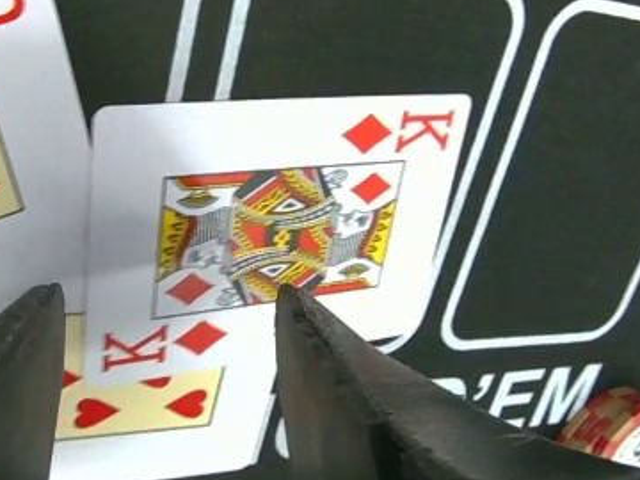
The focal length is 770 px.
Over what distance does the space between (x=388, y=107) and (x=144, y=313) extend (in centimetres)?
6.8

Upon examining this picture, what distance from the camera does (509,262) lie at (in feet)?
0.701

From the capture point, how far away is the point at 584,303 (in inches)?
9.43

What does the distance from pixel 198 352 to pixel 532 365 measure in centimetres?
11.2

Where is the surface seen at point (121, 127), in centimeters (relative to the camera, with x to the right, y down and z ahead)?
(-3.7, -2.1, 13.8)

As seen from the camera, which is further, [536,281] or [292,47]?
[536,281]

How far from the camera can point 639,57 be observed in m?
0.204

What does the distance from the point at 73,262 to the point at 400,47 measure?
0.263 ft

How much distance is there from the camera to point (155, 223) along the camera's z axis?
15.1 cm

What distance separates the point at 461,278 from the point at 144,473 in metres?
0.093

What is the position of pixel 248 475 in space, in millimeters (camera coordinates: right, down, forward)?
(-19, 60, 200)

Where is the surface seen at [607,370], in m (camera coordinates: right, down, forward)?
(0.088, 0.041, 0.263)

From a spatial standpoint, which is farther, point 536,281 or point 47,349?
point 536,281

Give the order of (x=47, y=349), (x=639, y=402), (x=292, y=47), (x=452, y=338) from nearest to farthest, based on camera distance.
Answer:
(x=47, y=349) → (x=292, y=47) → (x=452, y=338) → (x=639, y=402)

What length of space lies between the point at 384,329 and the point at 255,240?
50 millimetres

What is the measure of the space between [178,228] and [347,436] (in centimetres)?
7.0

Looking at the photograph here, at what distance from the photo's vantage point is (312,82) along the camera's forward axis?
156 millimetres

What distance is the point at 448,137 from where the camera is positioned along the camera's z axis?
182mm

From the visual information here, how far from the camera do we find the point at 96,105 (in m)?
0.134

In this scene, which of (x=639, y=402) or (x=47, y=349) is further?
(x=639, y=402)

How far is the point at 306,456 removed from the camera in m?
0.127

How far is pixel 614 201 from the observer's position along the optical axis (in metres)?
0.225

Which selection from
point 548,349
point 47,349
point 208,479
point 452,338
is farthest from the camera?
point 548,349
